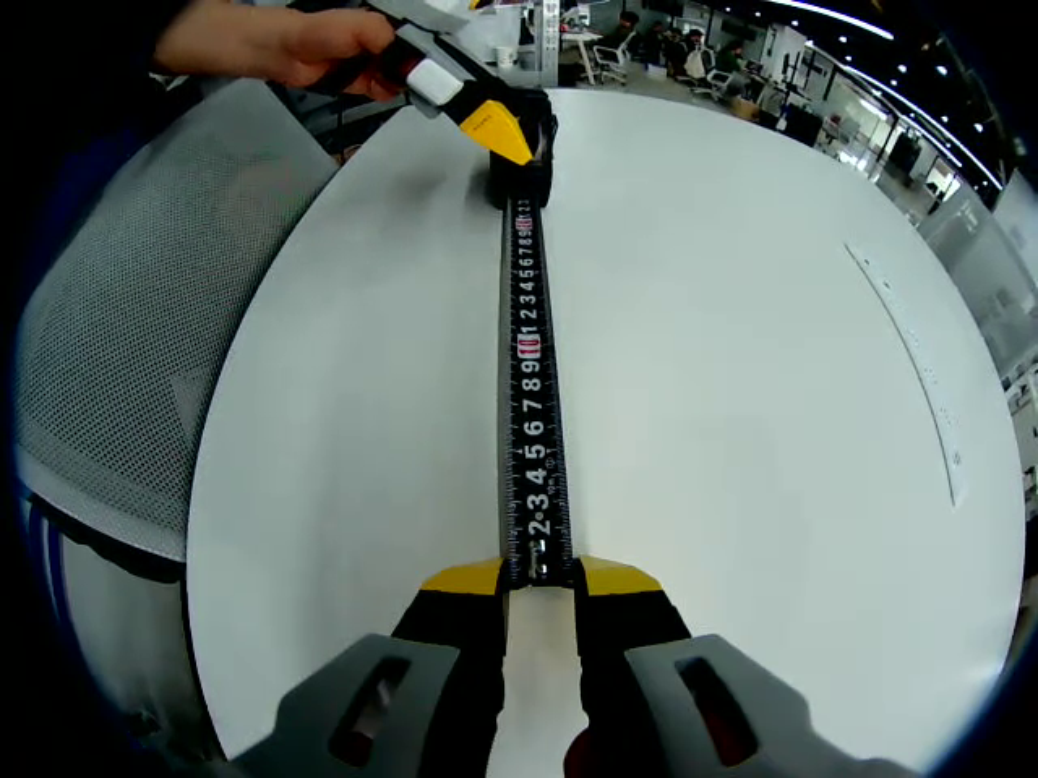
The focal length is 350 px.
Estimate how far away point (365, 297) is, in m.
0.192
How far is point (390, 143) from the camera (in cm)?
32.5
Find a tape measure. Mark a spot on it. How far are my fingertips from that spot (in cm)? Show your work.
Where the fingertips would meet: at (541, 555), depth ≈ 12.5 cm
Tape measure: at (536, 511), depth ≈ 11.7 cm
Forward = object depth - fingertip depth = 11.7 - 12.5 = -0.8 cm
Right of the fingertips ≈ -0.2 cm
Down from the fingertips ≈ -2.2 cm
Total distance = √(forward² + right² + down²) = √((-0.8)² + (-0.2)² + (-2.2)²) = 2.3 cm
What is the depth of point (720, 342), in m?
0.171
